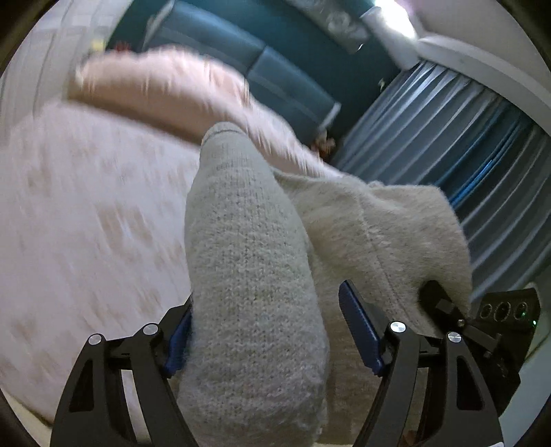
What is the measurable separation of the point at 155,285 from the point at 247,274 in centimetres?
31.8

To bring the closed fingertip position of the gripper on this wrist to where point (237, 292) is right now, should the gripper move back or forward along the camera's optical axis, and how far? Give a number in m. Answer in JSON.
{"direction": "back", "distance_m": 0.048}

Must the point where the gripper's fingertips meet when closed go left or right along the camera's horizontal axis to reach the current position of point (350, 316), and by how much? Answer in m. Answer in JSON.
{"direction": "right", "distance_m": 0.037}

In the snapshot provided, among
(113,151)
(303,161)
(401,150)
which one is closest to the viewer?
(113,151)

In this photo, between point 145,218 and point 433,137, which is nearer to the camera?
point 145,218

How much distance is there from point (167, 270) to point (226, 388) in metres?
0.35

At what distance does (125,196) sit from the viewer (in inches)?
15.06

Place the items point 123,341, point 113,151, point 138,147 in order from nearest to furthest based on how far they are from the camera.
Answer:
point 123,341 < point 113,151 < point 138,147

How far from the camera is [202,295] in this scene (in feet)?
0.28

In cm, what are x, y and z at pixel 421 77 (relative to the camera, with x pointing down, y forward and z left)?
(-146.7, 126.7, -139.2)

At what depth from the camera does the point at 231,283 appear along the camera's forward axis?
8.5 cm

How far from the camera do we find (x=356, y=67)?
1.49 m

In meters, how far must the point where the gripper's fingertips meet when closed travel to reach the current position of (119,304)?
0.29

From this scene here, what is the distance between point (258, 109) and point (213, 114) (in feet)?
1.40

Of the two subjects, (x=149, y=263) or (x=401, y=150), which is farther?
(x=401, y=150)

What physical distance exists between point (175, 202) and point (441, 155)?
1721 mm

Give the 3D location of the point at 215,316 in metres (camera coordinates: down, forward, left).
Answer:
(0.035, 0.079, 0.025)

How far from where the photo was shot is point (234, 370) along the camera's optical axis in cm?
6.6

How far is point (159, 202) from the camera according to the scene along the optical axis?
0.45 m

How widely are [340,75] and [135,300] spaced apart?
2190mm

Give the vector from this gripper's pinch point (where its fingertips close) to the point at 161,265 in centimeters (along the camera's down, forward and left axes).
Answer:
(3.2, 22.5, 21.6)

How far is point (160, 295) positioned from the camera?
12.46 inches

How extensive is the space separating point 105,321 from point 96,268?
9.3 centimetres

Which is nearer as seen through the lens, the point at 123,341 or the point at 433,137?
the point at 123,341

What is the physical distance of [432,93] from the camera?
3.889ft

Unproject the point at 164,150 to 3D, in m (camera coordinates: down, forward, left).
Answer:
(-0.258, 0.583, 0.361)

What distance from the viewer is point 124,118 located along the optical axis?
53.3 cm
